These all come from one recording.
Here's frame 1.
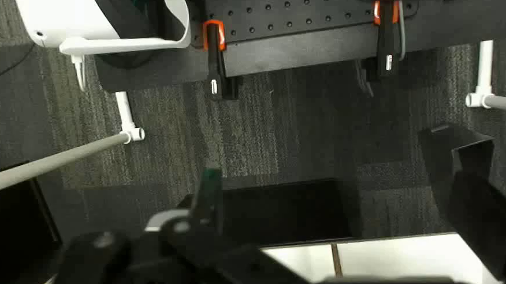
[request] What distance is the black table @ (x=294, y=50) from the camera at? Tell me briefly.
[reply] Roughly 571 mm.
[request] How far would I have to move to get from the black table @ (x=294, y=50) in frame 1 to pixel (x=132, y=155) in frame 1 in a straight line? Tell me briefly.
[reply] roughly 977 mm
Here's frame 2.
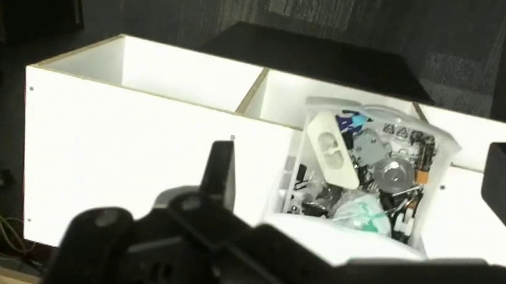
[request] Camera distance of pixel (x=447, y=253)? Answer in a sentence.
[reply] Pixel (x=447, y=253) sits about 668 mm away.
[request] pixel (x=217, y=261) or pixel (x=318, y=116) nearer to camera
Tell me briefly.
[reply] Looks like pixel (x=217, y=261).
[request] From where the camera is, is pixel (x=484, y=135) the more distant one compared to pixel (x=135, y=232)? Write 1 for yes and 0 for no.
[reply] 1
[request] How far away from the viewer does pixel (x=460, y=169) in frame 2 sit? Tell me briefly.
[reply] Close to 613 mm.
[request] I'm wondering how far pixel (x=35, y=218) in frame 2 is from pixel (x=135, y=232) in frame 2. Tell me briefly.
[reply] Around 733 mm.
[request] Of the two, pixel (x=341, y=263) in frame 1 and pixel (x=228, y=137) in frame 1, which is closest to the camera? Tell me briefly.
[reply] Pixel (x=341, y=263) in frame 1, I think.
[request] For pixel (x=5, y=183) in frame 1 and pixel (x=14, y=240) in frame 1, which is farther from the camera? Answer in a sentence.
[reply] It's pixel (x=14, y=240) in frame 1.
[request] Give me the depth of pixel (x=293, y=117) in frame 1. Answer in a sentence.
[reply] Pixel (x=293, y=117) in frame 1 sits about 1329 mm away.
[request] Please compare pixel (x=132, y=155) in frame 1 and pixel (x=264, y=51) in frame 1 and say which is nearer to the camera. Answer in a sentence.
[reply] The nearer one is pixel (x=264, y=51) in frame 1.
